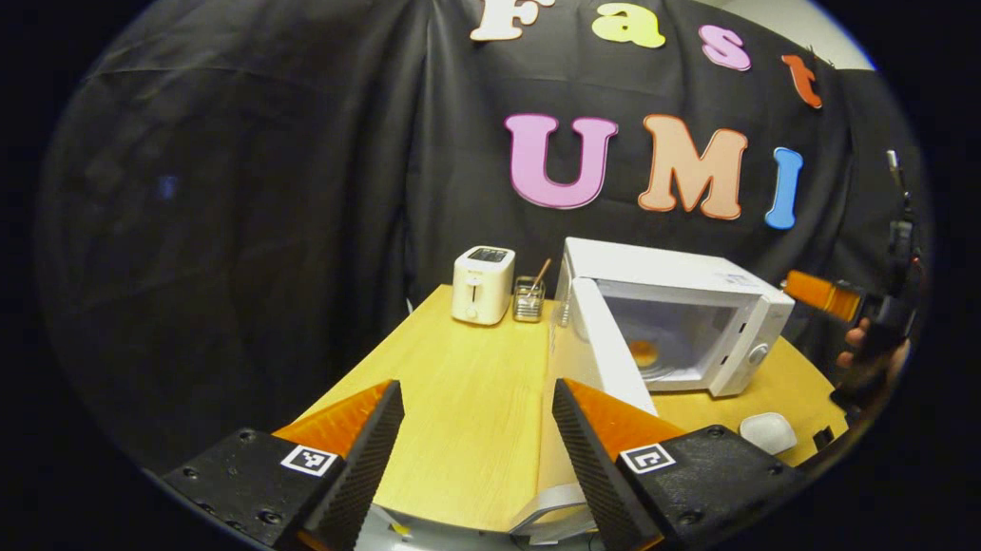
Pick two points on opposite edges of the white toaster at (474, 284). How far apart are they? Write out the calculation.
Actual span ~ 13.5 cm
Endpoints: (452, 282), (512, 289)
Span in the image = sqrt((512 - 452)**2 + (289 - 282)**2) = 60 px
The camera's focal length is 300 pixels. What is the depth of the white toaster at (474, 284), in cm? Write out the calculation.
Depth = focal length * actual span / span in the image = 300 * 13.5 / 60 = 67.5 cm
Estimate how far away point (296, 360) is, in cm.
54.1
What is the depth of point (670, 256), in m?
0.527
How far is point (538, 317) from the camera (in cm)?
71.3
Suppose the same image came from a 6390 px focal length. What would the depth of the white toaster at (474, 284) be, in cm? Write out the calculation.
Depth = focal length * actual span / span in the image = 6390 * 13.5 / 60 = 1437.8 cm
